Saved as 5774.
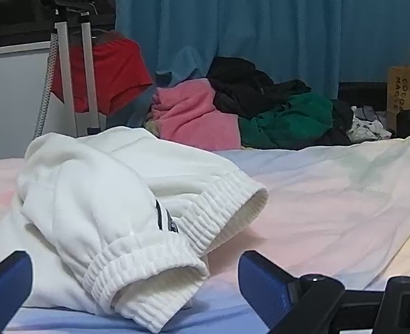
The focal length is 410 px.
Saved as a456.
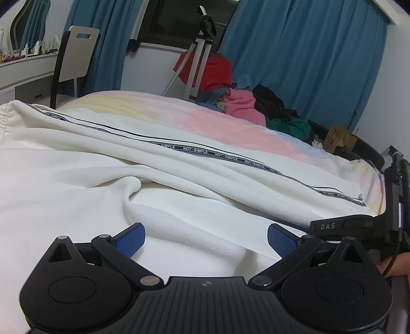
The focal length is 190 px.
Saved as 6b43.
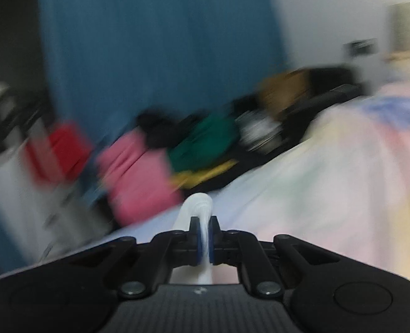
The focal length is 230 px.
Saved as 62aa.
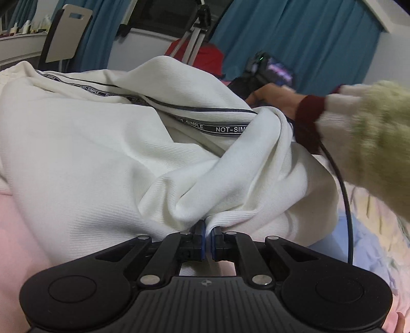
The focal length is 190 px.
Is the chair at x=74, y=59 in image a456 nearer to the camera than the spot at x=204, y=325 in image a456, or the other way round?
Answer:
The spot at x=204, y=325 in image a456.
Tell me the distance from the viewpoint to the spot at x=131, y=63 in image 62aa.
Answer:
1.42 m.
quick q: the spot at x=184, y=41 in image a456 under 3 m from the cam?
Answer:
Yes.
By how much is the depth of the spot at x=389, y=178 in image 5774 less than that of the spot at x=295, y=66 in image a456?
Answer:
0.67 m.
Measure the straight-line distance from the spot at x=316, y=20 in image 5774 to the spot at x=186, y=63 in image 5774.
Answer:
0.58 m.
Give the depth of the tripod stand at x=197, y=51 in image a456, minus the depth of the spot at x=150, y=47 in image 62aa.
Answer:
-0.39 m.
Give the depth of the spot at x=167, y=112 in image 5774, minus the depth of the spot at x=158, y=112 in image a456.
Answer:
0.95 m.
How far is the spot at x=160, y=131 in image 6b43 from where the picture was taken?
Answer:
1.07 m.
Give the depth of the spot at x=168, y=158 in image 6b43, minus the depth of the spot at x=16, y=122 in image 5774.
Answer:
-0.83 m.
